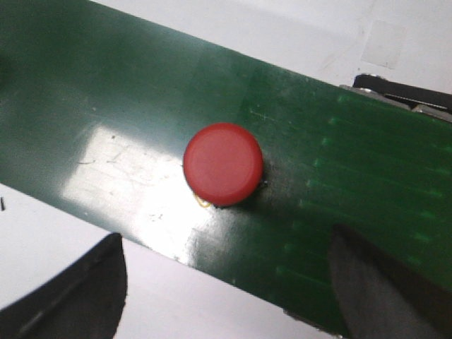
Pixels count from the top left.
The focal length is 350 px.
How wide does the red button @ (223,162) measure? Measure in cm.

3.8 cm

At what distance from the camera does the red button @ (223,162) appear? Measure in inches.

6.4 in

